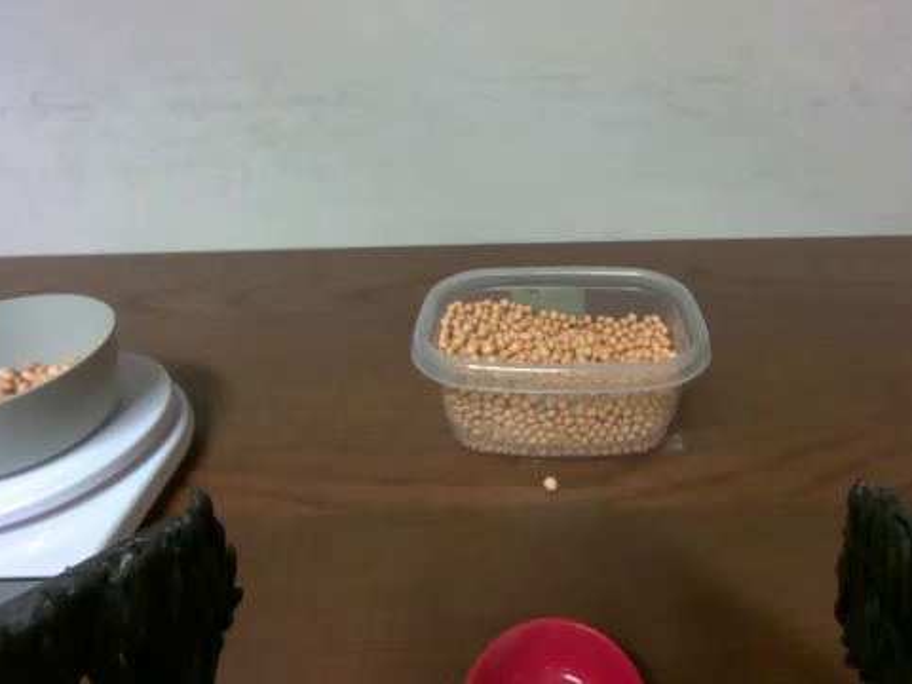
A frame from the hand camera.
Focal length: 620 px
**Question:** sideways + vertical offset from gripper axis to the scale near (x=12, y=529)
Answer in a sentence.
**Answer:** Move 0.240 m to the left and 0.128 m down.

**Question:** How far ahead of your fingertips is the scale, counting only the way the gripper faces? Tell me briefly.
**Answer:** Something like 0.148 m.

